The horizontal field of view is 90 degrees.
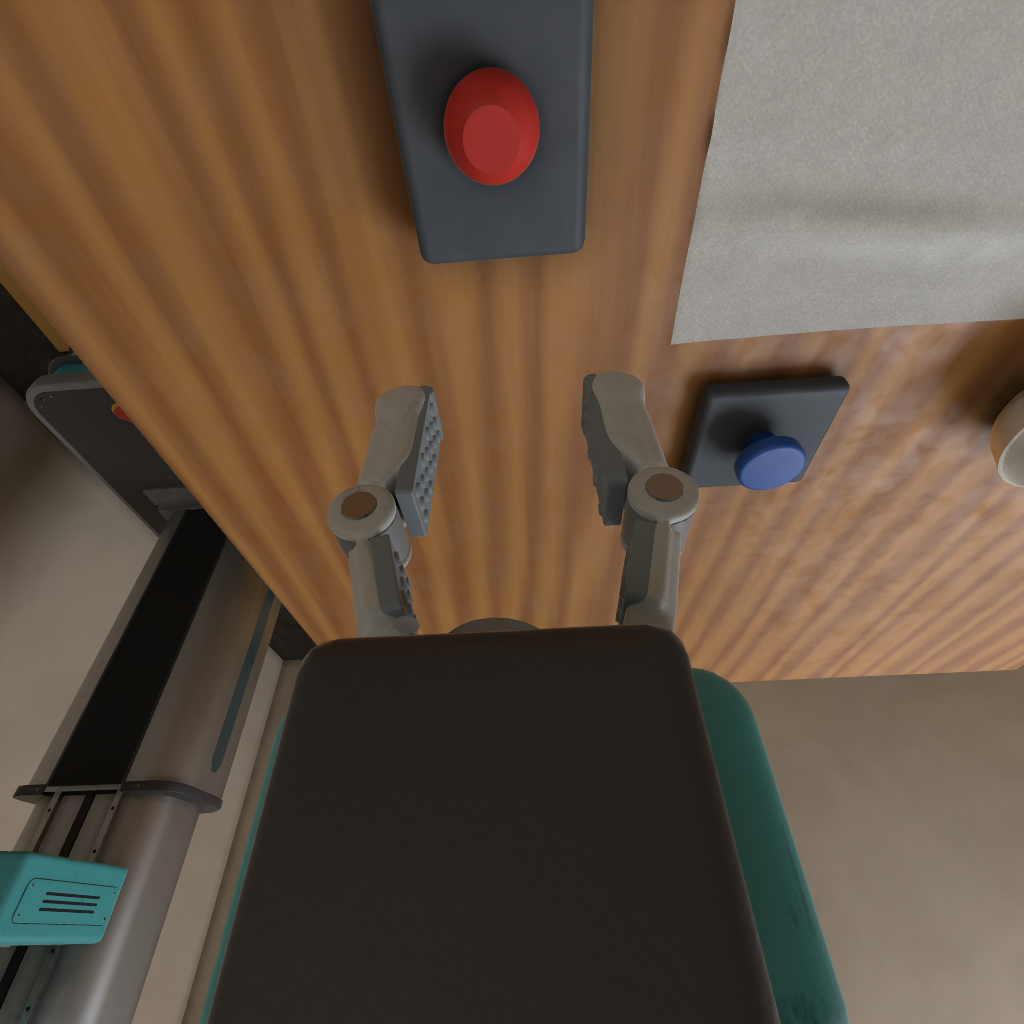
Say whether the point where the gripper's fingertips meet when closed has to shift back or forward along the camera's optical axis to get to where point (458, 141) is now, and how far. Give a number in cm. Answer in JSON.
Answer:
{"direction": "forward", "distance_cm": 15.0}

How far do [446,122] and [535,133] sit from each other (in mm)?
47

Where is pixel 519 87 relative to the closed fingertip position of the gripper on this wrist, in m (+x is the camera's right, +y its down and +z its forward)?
(0.004, -0.197, 0.142)

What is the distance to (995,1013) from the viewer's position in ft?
5.47

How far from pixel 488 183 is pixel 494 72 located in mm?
47

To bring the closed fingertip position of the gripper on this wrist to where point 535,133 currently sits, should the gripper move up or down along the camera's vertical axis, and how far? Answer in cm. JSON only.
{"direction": "up", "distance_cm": 18.3}

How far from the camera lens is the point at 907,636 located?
86.8cm

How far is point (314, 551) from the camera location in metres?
0.65

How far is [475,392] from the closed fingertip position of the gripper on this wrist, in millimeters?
359

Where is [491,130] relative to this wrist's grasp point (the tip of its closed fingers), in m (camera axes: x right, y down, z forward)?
(-0.010, -0.178, 0.145)

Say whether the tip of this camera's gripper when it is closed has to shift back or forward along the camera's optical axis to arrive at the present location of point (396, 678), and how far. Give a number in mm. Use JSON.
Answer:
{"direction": "back", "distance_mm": 80}

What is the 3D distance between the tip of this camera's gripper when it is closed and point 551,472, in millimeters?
431

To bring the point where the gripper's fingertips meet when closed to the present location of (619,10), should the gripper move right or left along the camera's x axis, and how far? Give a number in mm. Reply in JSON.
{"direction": "right", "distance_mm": 58}

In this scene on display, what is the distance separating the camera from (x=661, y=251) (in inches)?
14.64

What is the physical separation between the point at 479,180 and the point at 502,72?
0.05 m

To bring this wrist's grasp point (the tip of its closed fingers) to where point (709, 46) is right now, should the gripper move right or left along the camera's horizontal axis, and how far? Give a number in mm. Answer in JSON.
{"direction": "right", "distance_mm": 111}

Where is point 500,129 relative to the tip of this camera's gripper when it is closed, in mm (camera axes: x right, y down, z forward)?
(-6, -178, 145)

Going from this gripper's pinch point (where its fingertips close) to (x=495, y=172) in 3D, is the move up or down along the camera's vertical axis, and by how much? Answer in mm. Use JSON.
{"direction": "up", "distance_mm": 166}

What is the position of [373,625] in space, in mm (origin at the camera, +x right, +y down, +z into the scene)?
(-23, 18, 83)

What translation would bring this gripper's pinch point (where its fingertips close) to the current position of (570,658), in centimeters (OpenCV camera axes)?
(0.5, 3.0, -8.0)
